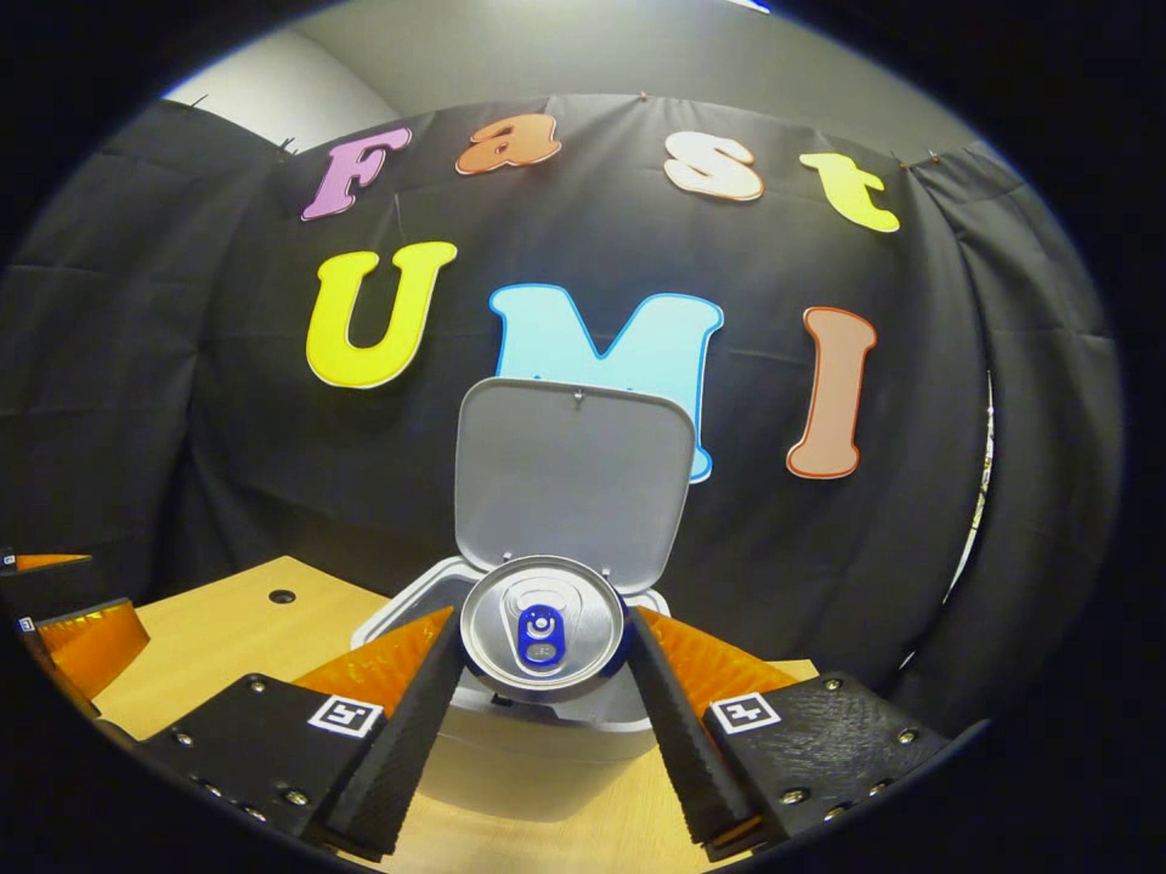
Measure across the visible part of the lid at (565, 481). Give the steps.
Physical span: about 19.0 cm
Edge pixels: (456, 464), (683, 501)
Span in the image = sqrt((683 - 456)^2 + (501 - 464)^2) = 230 px
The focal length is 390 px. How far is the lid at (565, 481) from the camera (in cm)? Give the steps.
Depth = focal length * physical span / span in the image = 390 * 19.0 / 230 = 32.2 cm
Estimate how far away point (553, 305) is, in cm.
52.2
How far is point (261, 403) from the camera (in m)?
0.66
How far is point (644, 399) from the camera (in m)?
0.28
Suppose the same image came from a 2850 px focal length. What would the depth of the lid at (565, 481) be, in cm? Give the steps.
Depth = focal length * physical span / span in the image = 2850 * 19.0 / 230 = 235.4 cm
